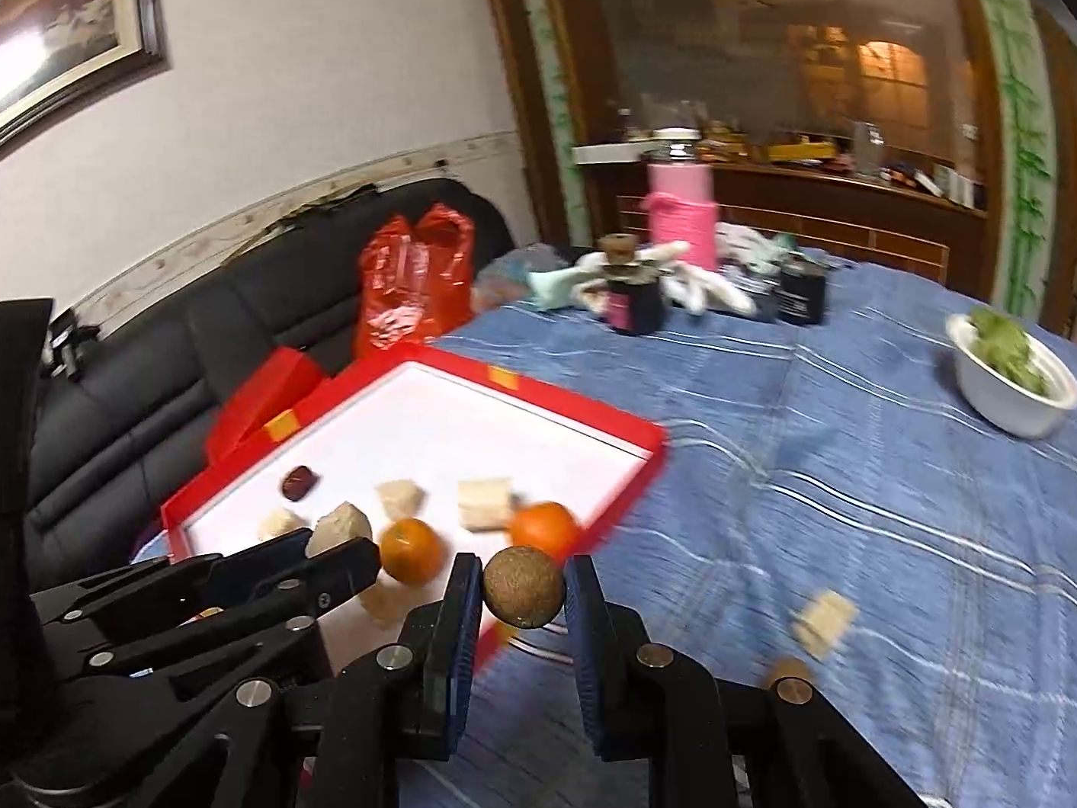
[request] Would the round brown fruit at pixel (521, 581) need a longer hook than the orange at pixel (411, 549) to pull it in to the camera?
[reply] No.
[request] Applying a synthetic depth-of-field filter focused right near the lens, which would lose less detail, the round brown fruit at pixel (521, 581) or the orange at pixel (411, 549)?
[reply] The round brown fruit.
